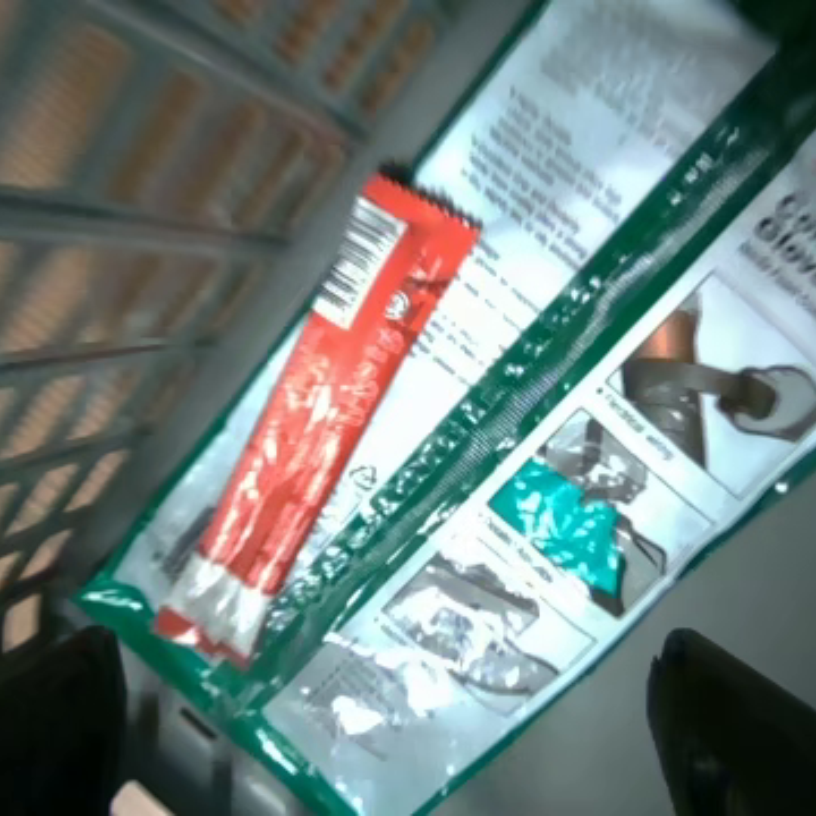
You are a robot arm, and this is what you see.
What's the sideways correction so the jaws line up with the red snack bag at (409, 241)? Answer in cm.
Right by 0.8 centimeters

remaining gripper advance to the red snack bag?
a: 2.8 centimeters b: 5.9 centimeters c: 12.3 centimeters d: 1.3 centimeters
c

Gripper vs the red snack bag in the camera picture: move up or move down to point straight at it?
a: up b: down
a

